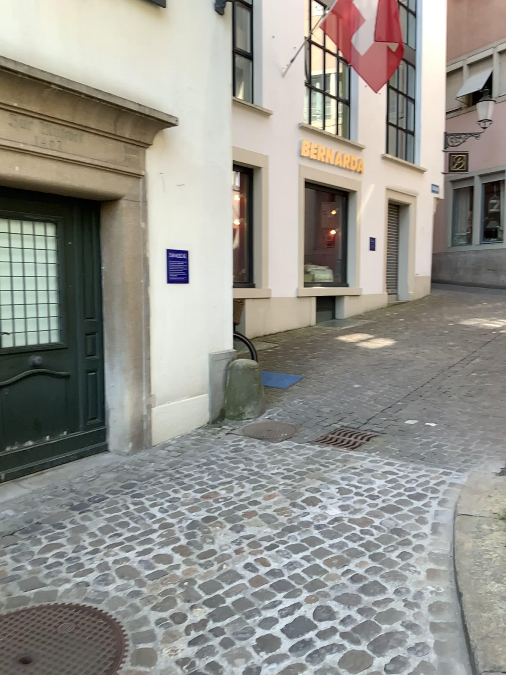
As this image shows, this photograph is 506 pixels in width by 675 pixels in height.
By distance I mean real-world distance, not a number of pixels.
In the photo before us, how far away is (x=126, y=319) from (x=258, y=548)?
216 centimetres

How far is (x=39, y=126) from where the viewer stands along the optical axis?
3.54 meters

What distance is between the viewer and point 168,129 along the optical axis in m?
4.49

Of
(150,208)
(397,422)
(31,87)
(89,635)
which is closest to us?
(89,635)

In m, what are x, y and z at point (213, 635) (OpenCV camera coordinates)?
(-0.15, 1.14, 2.15)

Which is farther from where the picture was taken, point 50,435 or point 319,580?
point 50,435

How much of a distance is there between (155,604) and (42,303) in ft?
7.89

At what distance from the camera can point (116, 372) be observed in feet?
14.2

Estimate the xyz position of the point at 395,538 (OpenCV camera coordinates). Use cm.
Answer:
(71, 101, 283)

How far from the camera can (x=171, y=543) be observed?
288 cm

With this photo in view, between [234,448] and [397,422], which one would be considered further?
[397,422]

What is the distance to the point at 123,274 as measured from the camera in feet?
14.0

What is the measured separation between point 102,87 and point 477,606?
3.70 metres

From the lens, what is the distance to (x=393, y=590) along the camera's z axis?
240cm

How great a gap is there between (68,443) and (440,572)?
2.79 meters

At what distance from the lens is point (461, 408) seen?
4.99 m

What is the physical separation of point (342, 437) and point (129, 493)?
178cm

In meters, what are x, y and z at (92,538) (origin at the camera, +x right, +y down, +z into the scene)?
(-0.85, 1.07, 2.98)

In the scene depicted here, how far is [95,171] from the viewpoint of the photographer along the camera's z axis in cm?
393

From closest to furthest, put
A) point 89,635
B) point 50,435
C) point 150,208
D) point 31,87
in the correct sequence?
point 89,635, point 31,87, point 50,435, point 150,208

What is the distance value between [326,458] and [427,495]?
0.91 meters

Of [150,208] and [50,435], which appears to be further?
[150,208]

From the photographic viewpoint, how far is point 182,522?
3.13m
